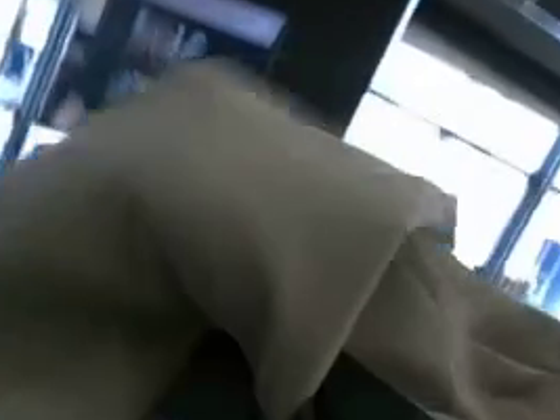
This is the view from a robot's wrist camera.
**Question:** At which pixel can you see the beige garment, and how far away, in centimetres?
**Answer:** (x=298, y=391), 8.4 cm

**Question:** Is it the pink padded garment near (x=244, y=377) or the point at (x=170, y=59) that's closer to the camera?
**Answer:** I don't see any pink padded garment in this image.

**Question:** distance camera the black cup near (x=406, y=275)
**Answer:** This photo doesn't show any black cup.

